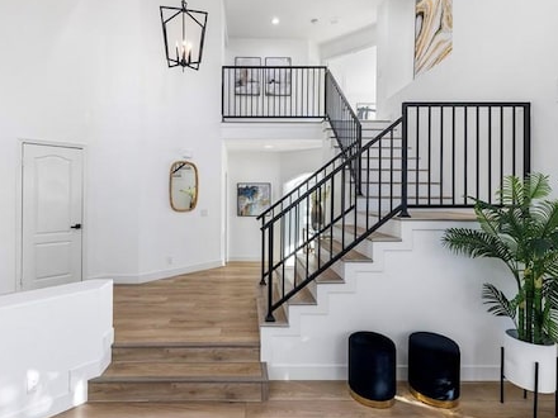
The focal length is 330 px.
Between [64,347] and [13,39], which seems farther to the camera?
[13,39]

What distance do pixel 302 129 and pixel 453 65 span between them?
2.52 metres

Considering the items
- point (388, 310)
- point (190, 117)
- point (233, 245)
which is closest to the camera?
point (388, 310)

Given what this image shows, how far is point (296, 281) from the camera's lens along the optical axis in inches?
136

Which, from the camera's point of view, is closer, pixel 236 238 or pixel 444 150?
pixel 444 150

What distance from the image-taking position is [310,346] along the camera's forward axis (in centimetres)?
298

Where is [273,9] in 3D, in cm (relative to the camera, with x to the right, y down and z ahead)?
(-15, -426, 677)

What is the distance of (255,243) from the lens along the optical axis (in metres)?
7.81

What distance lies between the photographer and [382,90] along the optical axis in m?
7.02

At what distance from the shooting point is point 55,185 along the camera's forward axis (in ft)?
14.2

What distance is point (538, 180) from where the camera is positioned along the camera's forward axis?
105 inches

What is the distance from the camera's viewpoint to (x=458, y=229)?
9.61 feet

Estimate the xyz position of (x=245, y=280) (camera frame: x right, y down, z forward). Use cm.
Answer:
(-55, 111, 512)

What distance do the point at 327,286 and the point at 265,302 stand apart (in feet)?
3.20

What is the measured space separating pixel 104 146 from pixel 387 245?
418 centimetres

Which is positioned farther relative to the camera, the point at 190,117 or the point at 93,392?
the point at 190,117

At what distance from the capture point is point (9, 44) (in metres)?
3.81

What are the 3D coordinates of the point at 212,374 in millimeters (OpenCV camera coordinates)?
(-569, 1370, 2741)

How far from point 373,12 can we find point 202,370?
24.8ft

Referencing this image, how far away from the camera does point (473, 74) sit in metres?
4.09

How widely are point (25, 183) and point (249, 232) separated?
4.66 meters

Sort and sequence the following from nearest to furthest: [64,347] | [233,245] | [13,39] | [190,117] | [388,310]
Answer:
[64,347], [388,310], [13,39], [190,117], [233,245]

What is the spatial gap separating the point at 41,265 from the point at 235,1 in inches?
234
